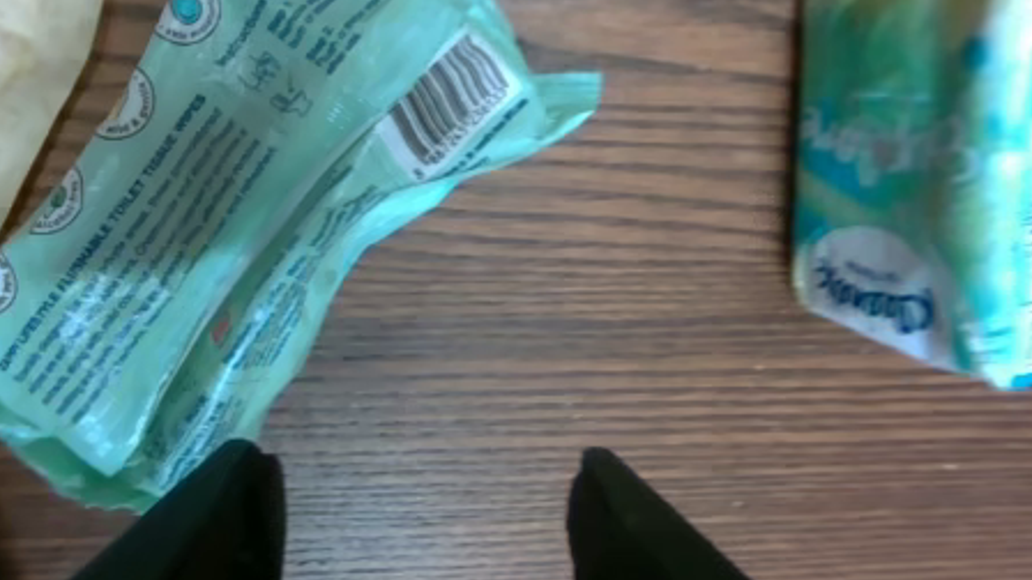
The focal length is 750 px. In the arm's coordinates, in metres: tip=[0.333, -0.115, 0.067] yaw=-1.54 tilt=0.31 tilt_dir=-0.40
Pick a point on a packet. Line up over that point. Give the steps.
Packet: at (966, 51)
Spot straight below the gripper: (371, 310)
Error right in the image: about 0.099 m
Error up in the image: about 0.057 m
Image right, in the arm's axes = (cos(yaw), sin(yaw)) = (cos(-1.54), sin(-1.54)) = (0.031, -1.000)
Image up, in the arm's axes = (-sin(yaw), cos(yaw)) = (1.000, 0.031)
Move = error right * image right + error up * image up = 0.099 * (0.031, -1.000) + 0.057 * (1.000, 0.031) = (0.060, -0.097) m
Target = tip + move = (0.333, -0.115) + (0.060, -0.097) = (0.393, -0.212) m
Length of the move = sqrt(0.060^2 + (-0.097)^2) = 0.114 m
Lined up before the move (within 0.02 m)? 0.114 >= 0.02, so no
